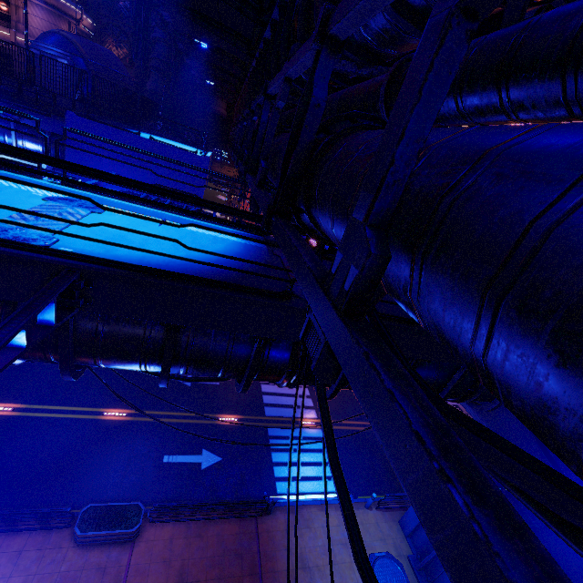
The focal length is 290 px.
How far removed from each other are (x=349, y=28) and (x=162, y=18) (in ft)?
103

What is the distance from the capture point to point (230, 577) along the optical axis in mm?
11391

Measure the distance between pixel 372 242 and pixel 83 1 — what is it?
5306 centimetres

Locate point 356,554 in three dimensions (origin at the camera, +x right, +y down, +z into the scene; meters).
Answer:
(0.58, 2.34, 2.59)

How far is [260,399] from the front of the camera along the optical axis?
66.4ft

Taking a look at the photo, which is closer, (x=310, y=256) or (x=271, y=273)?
(x=310, y=256)

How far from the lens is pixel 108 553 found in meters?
10.9

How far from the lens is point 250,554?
12250mm

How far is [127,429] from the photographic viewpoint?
50.8ft

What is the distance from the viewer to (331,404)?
2194 centimetres

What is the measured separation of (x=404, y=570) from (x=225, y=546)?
27.6 ft

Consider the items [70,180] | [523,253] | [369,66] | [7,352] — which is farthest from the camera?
[369,66]

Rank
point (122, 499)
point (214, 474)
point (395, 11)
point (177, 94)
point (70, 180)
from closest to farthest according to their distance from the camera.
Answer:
point (395, 11) < point (70, 180) < point (122, 499) < point (214, 474) < point (177, 94)

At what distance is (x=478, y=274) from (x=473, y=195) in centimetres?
39

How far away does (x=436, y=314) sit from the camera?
1.51 metres

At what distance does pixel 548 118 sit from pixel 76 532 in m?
16.2

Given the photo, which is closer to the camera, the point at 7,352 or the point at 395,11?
the point at 7,352

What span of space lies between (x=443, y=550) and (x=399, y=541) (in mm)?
18728

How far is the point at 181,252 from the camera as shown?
580cm

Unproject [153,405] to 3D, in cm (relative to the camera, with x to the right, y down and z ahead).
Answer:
(-814, 675, 1720)

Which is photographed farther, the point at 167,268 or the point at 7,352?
the point at 167,268

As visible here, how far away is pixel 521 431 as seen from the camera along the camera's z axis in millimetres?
10727

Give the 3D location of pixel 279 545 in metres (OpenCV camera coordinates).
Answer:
(-0.54, 11.18, 12.84)
